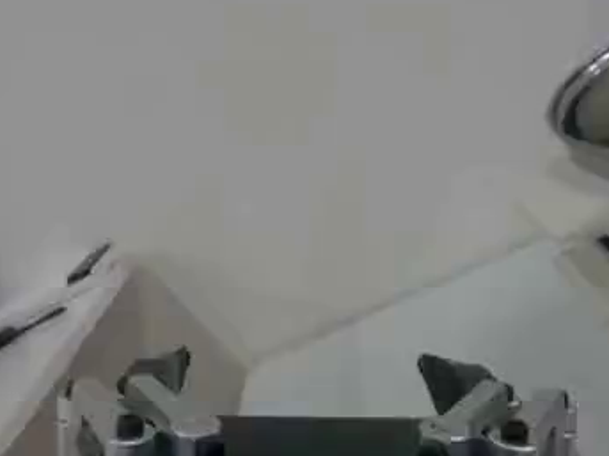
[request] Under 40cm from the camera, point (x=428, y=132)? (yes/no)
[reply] No.
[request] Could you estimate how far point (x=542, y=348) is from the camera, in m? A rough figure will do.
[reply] 0.53
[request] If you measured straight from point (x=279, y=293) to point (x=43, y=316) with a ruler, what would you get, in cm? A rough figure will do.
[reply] 27
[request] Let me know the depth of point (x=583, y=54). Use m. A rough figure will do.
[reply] 0.62
